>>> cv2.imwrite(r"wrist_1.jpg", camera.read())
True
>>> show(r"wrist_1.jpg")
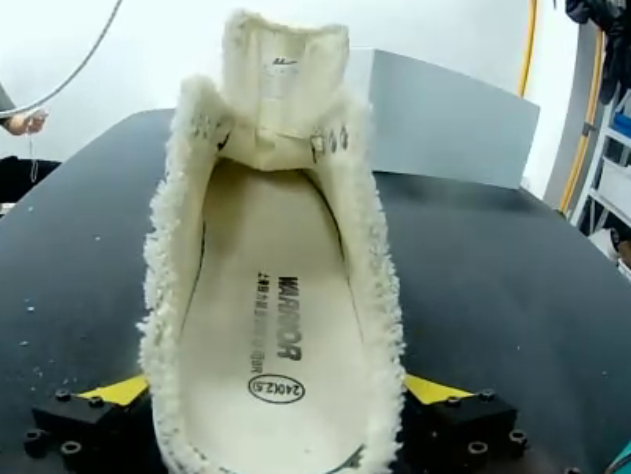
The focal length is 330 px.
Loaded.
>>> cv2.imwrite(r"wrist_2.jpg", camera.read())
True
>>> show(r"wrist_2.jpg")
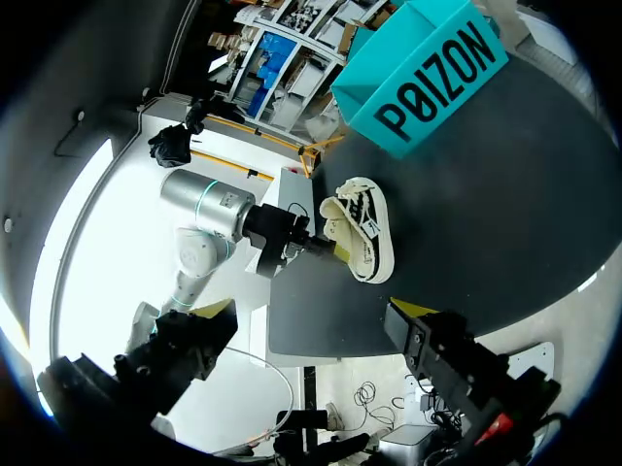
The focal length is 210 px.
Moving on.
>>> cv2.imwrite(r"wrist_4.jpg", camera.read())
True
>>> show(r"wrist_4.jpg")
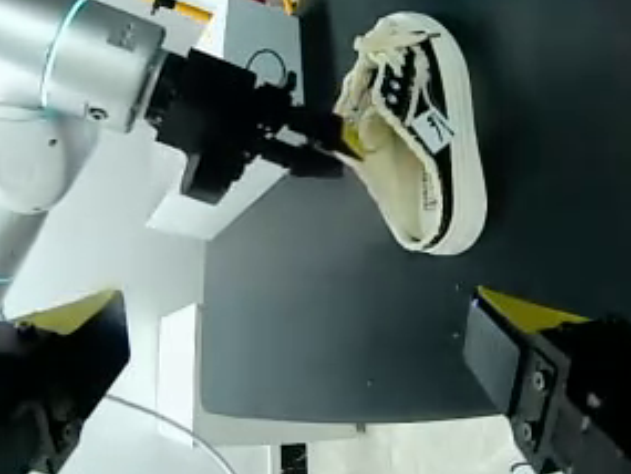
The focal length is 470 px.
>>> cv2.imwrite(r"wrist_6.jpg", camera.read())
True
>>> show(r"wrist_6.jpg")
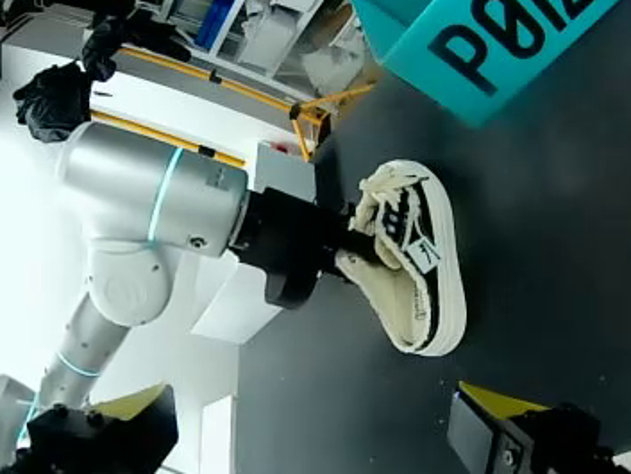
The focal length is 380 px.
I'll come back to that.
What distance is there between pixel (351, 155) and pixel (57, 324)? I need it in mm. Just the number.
1534
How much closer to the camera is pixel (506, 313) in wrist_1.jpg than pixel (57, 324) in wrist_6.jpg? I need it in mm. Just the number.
1216
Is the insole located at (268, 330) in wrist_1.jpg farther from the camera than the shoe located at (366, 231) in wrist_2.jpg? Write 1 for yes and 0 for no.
0
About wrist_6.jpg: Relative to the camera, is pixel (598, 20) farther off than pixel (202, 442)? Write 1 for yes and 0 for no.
0
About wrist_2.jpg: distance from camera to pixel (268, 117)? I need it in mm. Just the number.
2326
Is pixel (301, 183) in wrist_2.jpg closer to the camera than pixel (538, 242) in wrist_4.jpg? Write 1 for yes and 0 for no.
0
